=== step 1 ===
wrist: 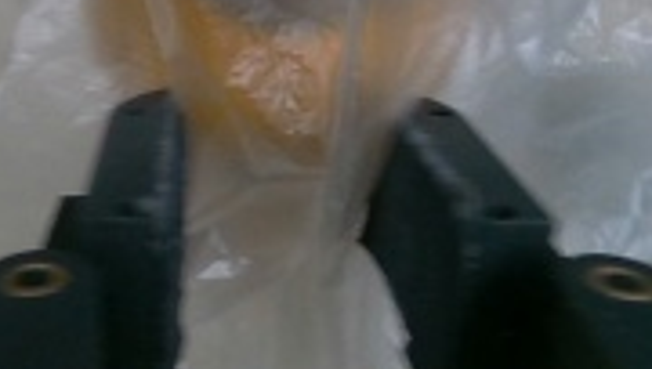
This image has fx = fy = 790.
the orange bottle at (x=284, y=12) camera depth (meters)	0.082
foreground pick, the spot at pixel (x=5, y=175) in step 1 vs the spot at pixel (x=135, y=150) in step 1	spot at pixel (x=135, y=150) in step 1
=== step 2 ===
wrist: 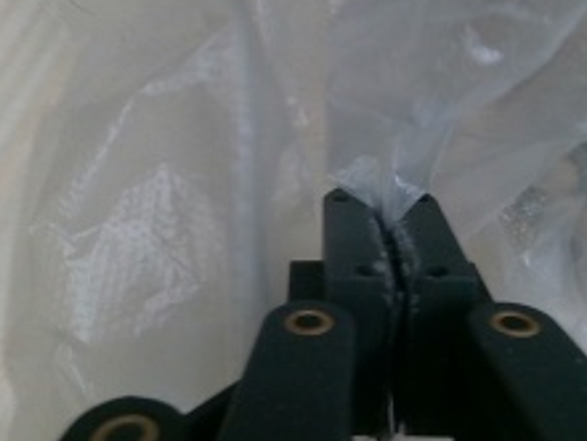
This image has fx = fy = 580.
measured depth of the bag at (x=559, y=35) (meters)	0.130
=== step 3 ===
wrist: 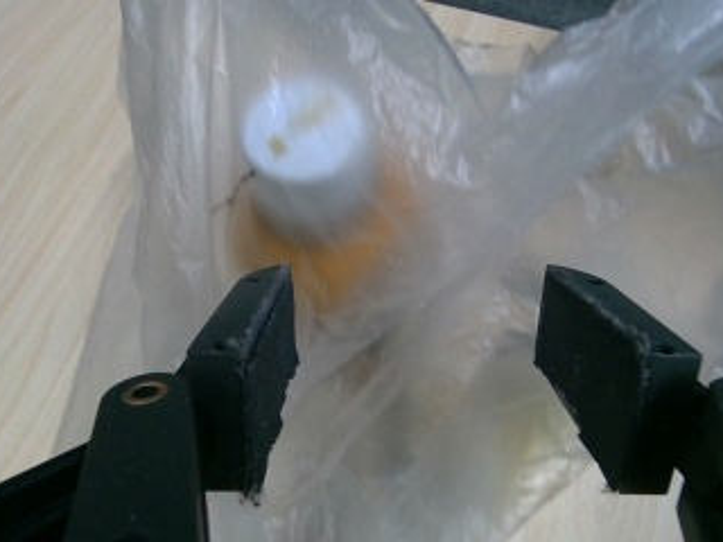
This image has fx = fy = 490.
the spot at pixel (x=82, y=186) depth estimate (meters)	0.306
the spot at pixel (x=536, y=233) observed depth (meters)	0.273
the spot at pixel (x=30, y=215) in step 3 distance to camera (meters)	0.299
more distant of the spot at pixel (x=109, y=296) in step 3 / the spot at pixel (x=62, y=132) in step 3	spot at pixel (x=62, y=132) in step 3
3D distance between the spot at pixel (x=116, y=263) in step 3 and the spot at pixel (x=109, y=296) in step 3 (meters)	0.021
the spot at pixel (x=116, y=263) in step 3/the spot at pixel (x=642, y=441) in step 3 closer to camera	spot at pixel (x=642, y=441) in step 3
